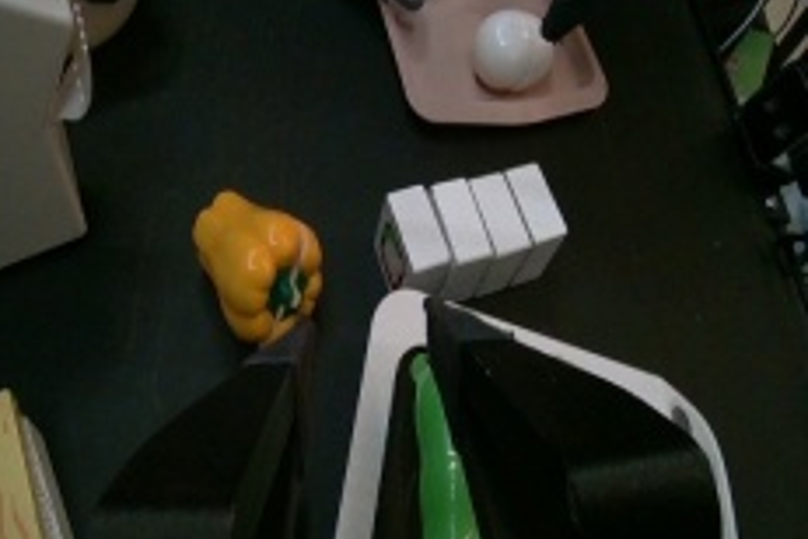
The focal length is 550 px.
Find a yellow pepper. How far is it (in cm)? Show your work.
Position in the image: (257, 260)
Edge pixels: (212, 283), (315, 238)
Apparent size = sqrt((315 - 212)^2 + (283 - 238)^2) = 112 px
Actual size: about 5.0 cm
Distance = focal length * actual size / apparent size = 550 * 5.0 / 112 = 24.6 cm
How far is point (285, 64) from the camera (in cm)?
36.2
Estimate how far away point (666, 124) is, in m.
0.40
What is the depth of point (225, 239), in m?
0.25
